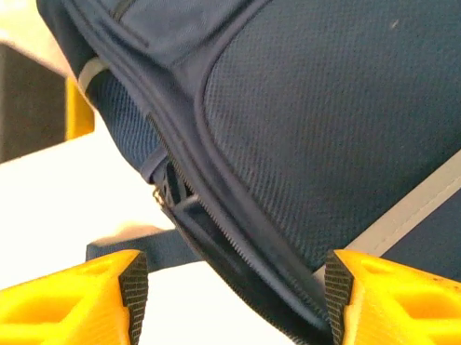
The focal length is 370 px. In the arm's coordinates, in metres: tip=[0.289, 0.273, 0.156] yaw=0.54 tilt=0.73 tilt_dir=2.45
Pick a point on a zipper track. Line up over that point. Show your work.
Zipper track: at (117, 15)
Where the gripper would land: (300, 237)
Error right in the image ≈ -0.081 m
Error up in the image ≈ 0.117 m
Image right, in the arm's axes = (cos(yaw), sin(yaw)) = (cos(0.54), sin(0.54)) = (0.858, 0.514)
Image up, in the arm's axes = (-sin(yaw), cos(yaw)) = (-0.514, 0.858)
Move = error right * image right + error up * image up = -0.081 * (0.858, 0.514) + 0.117 * (-0.514, 0.858) = (-0.130, 0.059) m
Goal = tip + move = (0.289, 0.273) + (-0.130, 0.059) = (0.159, 0.332) m
Length of the move = sqrt((-0.130)^2 + 0.059^2) = 0.143 m
Lined up before moving (within 0.02 m)? 0.143 >= 0.02, so no
